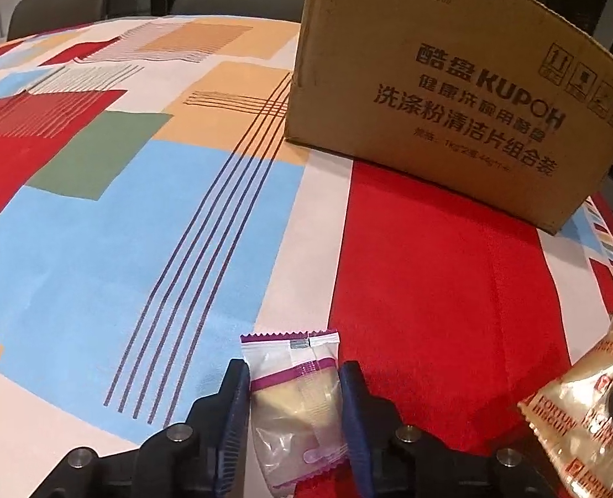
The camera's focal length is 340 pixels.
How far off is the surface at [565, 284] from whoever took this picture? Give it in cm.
19.8 cm
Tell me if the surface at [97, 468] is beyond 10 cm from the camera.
no
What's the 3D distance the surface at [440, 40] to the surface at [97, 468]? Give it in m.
0.231 m
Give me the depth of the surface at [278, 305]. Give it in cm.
14.9 cm
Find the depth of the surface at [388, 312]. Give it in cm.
15.7 cm
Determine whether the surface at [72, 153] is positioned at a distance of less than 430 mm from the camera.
yes
